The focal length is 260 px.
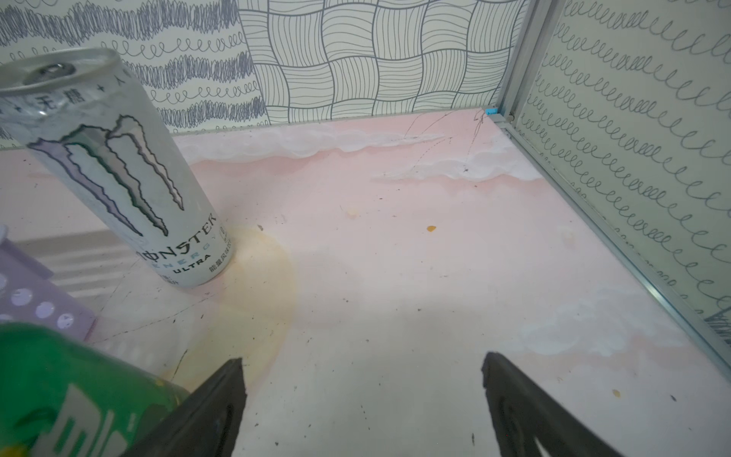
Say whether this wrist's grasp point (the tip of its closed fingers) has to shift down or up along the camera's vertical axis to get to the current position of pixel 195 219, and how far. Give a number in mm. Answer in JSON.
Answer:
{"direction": "up", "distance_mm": 53}

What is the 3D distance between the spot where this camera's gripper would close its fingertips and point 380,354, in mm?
85

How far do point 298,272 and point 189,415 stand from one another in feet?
0.48

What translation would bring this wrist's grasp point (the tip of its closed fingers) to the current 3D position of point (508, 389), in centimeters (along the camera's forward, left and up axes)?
(-1.7, -4.4, 0.3)

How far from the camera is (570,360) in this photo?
168 millimetres

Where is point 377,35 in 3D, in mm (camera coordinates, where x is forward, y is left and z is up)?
(352, -21, 241)

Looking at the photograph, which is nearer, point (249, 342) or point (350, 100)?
point (249, 342)

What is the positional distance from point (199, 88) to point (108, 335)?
0.32 meters

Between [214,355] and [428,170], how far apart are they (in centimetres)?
26.1

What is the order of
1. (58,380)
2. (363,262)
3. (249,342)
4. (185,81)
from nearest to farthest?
(58,380)
(249,342)
(363,262)
(185,81)

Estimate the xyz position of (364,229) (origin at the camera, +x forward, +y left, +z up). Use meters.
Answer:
(0.246, -0.002, -0.005)

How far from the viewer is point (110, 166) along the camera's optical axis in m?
0.13

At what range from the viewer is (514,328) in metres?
0.18

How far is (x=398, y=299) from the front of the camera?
0.650 feet

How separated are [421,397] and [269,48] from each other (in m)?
0.41

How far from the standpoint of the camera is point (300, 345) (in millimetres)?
178

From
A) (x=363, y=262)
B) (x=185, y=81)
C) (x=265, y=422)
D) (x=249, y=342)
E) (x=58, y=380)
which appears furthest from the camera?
(x=185, y=81)

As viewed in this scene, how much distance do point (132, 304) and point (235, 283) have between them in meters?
0.08

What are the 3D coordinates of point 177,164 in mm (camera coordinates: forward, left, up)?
(162, 117, 35)

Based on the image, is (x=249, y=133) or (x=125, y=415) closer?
(x=125, y=415)

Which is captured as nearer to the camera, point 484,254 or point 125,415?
point 125,415

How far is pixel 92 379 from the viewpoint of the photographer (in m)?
0.09

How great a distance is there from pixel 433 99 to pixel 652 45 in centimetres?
24.3

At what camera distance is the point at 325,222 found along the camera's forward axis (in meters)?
0.25

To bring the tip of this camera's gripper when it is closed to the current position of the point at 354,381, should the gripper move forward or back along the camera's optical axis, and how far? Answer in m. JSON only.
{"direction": "forward", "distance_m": 0.068}

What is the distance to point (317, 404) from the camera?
156 millimetres

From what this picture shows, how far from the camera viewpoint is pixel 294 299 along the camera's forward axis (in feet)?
0.66
